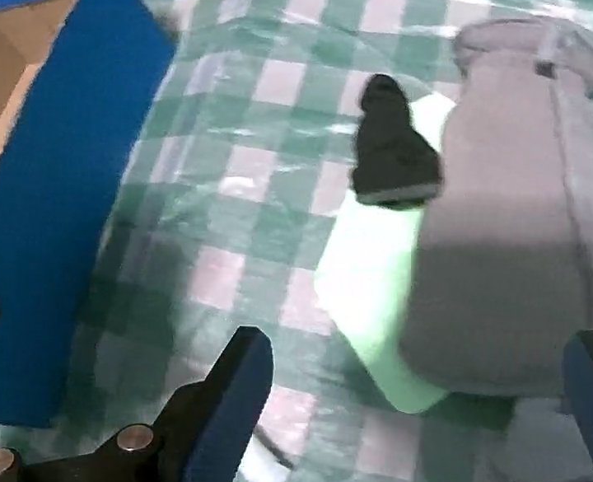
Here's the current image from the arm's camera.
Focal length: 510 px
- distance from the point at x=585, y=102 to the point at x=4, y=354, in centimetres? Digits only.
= 37.3
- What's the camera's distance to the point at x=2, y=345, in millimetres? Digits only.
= 270
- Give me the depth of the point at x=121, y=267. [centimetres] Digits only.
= 32.9
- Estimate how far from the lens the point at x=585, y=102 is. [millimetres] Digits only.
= 239
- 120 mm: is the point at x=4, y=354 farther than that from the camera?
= yes
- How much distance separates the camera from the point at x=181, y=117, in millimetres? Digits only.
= 352
